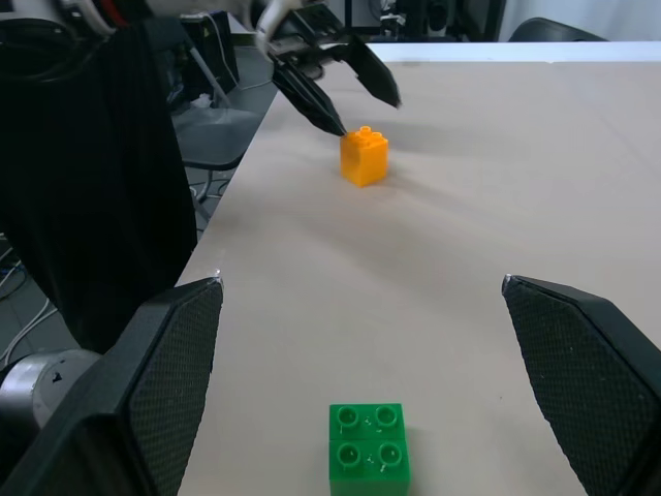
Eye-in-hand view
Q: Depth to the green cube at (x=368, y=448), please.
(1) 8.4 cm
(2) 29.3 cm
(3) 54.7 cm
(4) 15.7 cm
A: 4
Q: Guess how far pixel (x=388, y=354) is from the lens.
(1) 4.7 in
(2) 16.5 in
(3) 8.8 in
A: 3
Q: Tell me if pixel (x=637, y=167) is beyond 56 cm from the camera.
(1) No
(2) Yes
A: 1
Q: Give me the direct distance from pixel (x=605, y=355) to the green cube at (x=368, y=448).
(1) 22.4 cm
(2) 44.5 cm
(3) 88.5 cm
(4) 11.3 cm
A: 4
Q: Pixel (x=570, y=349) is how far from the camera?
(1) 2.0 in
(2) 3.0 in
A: 2
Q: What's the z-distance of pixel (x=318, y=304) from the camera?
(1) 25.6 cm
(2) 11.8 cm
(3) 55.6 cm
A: 1
